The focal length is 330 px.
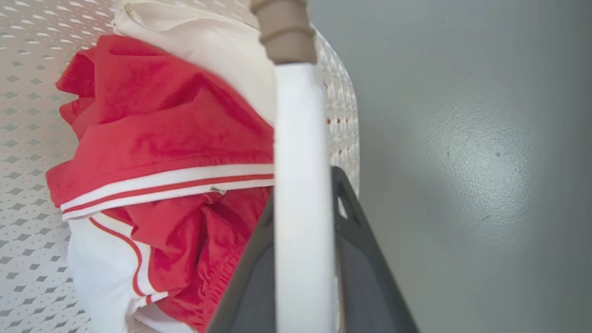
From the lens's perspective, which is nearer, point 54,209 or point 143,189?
point 143,189

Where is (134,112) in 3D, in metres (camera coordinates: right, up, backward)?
(-0.083, 0.028, -0.166)

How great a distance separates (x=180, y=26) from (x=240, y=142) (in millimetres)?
66

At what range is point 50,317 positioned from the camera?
199mm

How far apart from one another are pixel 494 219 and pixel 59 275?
0.960 ft

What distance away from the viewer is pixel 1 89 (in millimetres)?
206

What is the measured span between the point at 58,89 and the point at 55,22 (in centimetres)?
5.2

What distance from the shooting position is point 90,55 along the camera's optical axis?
0.22m

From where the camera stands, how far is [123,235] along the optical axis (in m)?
0.17

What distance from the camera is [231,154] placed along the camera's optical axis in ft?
0.52

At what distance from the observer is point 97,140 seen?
0.532 feet

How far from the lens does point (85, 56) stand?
219 millimetres

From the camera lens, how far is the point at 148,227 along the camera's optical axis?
0.529 ft

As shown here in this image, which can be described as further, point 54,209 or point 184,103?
point 54,209

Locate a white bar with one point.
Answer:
[302, 125]

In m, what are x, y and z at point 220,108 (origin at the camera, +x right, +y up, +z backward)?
(-0.038, 0.029, -0.162)

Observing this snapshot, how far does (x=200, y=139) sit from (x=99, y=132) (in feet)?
0.17
